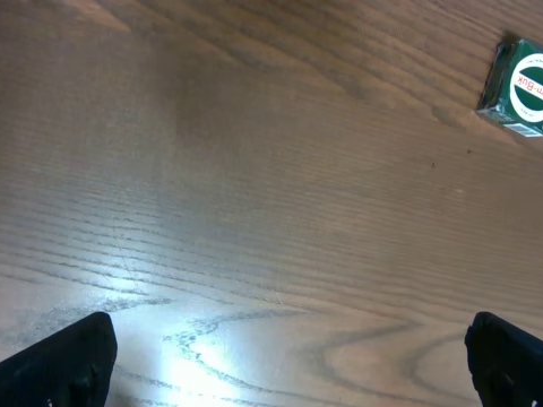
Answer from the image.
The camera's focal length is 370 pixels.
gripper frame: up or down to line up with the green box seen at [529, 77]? It's up.
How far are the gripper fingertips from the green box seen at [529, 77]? The gap is 32.6 cm.
